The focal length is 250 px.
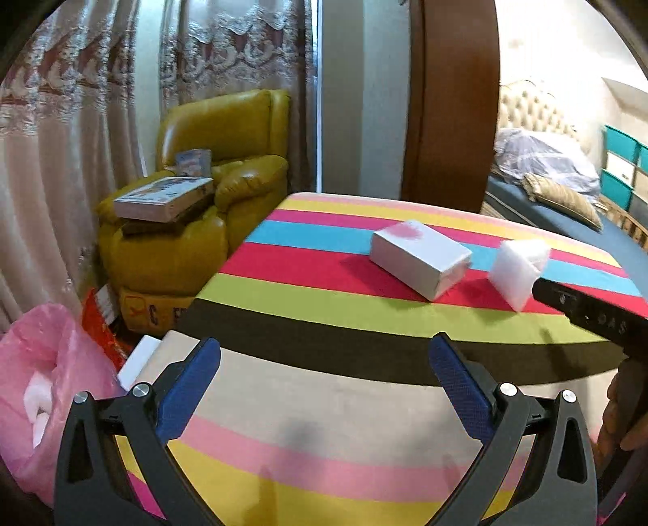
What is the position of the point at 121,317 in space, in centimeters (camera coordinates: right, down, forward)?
(-105.5, 25.9, 94.1)

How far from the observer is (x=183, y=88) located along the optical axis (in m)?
1.197

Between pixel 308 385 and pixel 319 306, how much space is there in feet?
0.255

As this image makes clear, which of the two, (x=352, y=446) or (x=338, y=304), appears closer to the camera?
(x=352, y=446)

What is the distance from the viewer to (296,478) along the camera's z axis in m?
0.103

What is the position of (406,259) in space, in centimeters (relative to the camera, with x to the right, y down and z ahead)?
(7.6, -0.7, 22.9)

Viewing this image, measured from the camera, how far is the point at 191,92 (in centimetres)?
122.6

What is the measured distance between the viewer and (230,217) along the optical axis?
81.8cm

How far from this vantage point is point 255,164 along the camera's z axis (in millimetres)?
906

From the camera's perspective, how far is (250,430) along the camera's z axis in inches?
4.98

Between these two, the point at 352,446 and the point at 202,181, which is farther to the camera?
the point at 202,181

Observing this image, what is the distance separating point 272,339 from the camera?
0.188 metres

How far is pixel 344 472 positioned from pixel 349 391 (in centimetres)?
5.7

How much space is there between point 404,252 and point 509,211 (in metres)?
1.388

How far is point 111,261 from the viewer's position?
2.517ft

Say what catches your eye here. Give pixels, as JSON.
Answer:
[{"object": "pink-lined bin", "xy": [37, 389]}]

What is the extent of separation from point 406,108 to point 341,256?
0.546m
